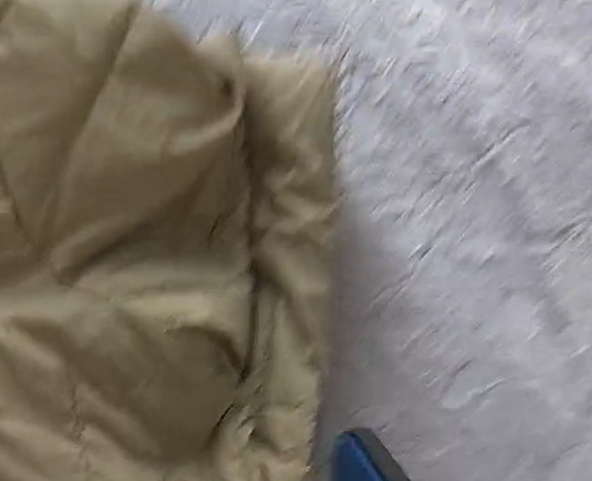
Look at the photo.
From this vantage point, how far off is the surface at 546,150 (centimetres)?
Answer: 33cm
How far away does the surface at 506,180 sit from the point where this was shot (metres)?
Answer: 0.32m
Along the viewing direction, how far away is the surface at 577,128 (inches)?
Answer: 13in
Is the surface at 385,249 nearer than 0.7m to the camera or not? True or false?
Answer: true
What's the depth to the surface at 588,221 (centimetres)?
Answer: 31cm
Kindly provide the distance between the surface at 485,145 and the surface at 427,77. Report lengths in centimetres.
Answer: 6cm
